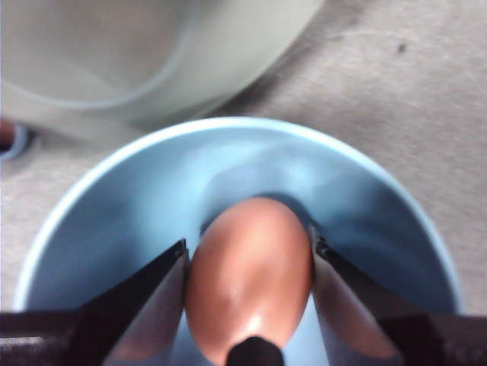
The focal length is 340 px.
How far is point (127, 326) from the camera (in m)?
0.079
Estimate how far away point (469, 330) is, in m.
0.056
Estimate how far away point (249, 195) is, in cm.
14.1
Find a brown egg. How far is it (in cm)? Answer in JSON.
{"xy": [249, 280], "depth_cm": 10.3}
